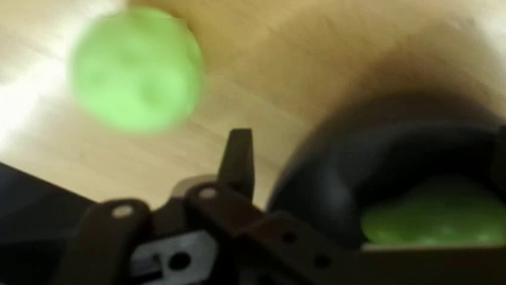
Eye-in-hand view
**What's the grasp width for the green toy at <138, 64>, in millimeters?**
62 mm.

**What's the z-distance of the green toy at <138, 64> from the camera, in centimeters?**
20.3 cm.

